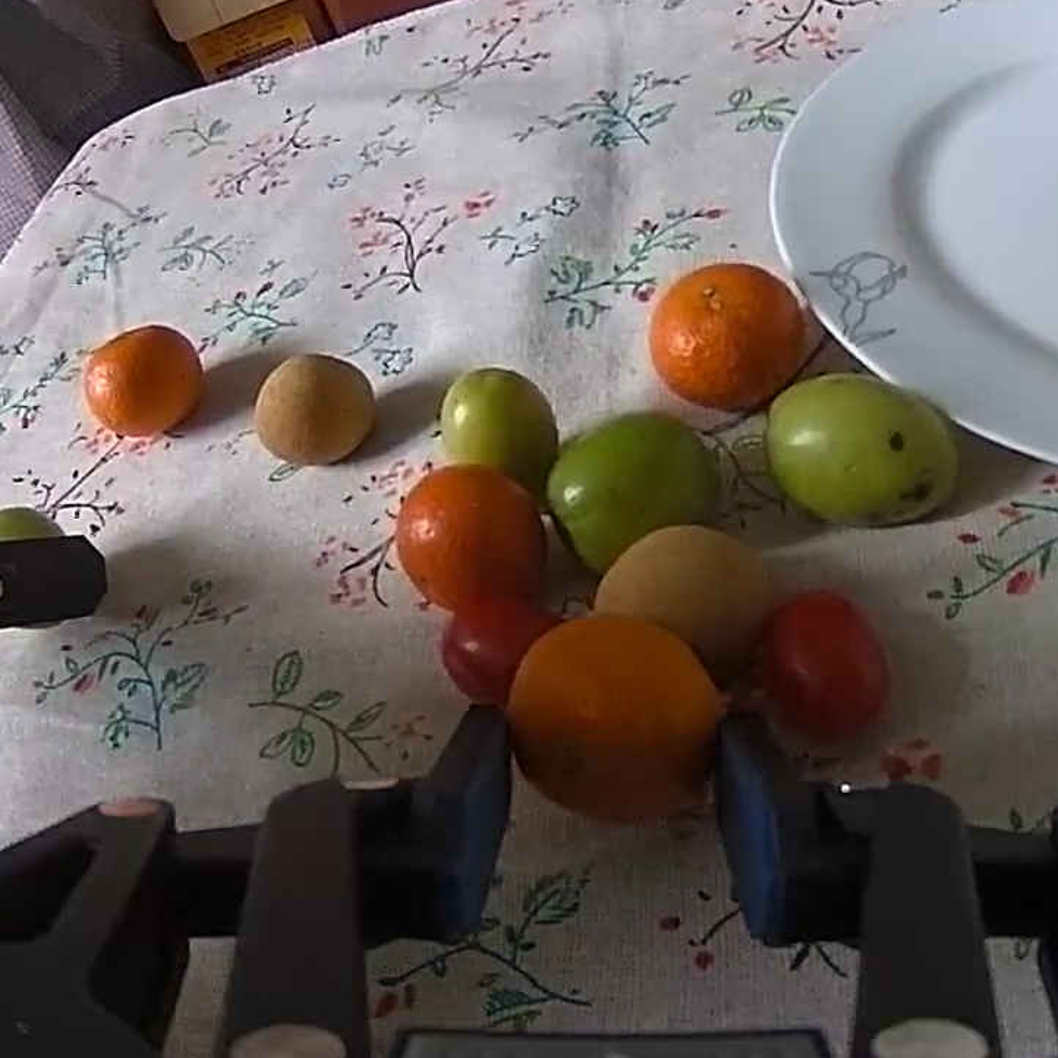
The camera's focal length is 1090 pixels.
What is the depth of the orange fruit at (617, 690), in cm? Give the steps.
Actual size ≈ 2.7 cm
Edge pixels: (589, 817), (634, 620)
Size in pixels = √((634 - 589)² + (817 - 620)²) = 202 px
Depth = focal length × actual size / size in pixels = 1090 × 2.7 / 202 = 14.6 cm
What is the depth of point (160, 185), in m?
0.407
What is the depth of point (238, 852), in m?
0.090
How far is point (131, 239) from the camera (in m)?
0.383
